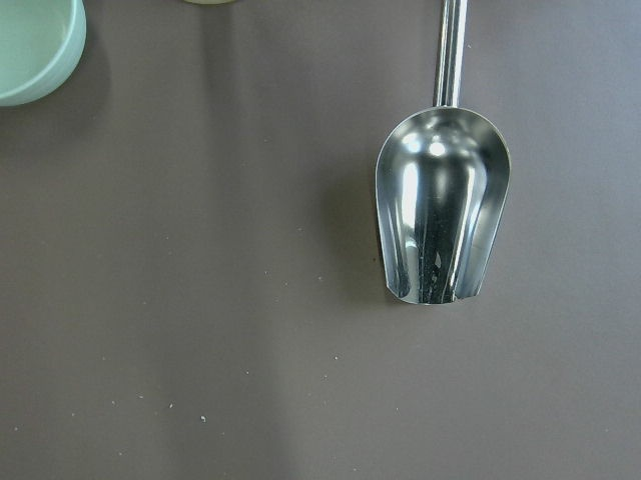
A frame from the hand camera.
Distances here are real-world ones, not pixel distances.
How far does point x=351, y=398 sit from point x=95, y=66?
Around 13 in.
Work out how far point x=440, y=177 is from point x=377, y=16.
Around 6 in.
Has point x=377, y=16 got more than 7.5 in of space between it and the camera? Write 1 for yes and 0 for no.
1
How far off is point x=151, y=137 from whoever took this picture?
Around 15 in.
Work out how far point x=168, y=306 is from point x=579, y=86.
Around 15 in.
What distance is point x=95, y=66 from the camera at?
Around 15 in.
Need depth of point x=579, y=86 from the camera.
Around 15 in.
